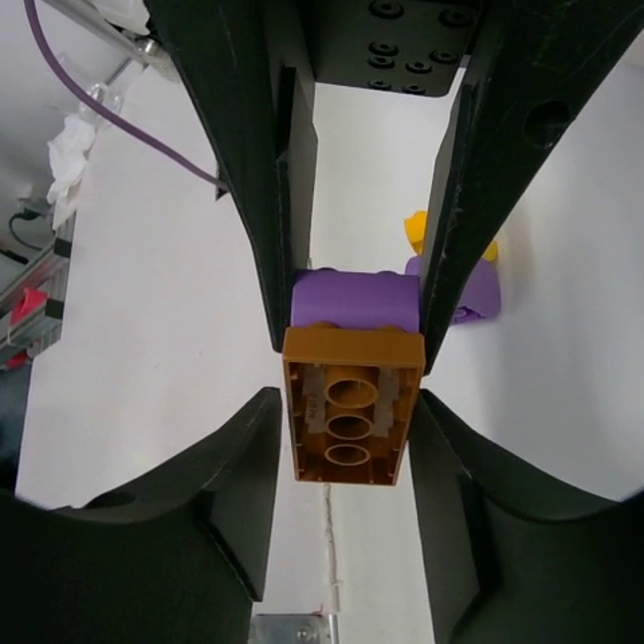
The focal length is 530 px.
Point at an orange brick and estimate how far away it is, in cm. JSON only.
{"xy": [348, 409], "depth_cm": 13.5}
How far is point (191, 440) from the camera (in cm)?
50.4
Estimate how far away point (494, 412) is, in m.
0.319
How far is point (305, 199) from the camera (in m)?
0.137
